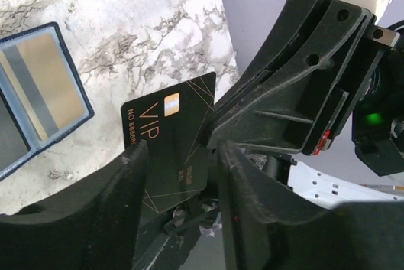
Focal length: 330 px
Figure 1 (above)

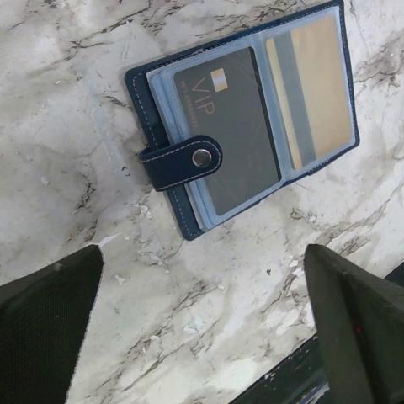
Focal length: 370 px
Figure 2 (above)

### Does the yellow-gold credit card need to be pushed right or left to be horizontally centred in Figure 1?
right

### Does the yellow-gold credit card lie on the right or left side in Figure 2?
right

